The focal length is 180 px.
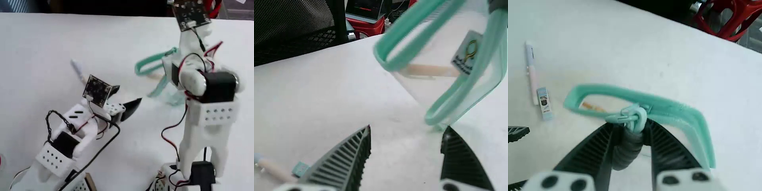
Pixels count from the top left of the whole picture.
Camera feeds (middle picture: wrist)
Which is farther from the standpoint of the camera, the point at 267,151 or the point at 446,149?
the point at 267,151

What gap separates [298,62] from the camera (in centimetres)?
39.2

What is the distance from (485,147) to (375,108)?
7.09 inches

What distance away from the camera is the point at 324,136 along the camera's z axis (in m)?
0.273

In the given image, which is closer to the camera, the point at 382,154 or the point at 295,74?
the point at 382,154

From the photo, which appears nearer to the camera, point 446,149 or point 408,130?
point 446,149

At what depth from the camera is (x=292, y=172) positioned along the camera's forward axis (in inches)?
9.22

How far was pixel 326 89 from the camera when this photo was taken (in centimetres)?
33.9

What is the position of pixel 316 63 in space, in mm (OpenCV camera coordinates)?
(-141, -71, 392)

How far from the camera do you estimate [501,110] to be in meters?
0.321

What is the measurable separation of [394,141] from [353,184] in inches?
7.30

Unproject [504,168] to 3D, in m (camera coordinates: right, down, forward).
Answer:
(0.174, 0.102, 0.250)

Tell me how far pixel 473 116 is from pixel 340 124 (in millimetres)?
225

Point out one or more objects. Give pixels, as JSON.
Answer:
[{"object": "pale stick", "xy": [428, 71]}, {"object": "pouch", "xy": [444, 60]}]

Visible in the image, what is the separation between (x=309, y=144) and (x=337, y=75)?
154mm

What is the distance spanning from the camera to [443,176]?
0.089 meters

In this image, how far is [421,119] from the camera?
0.298 metres

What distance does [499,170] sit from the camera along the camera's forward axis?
248mm
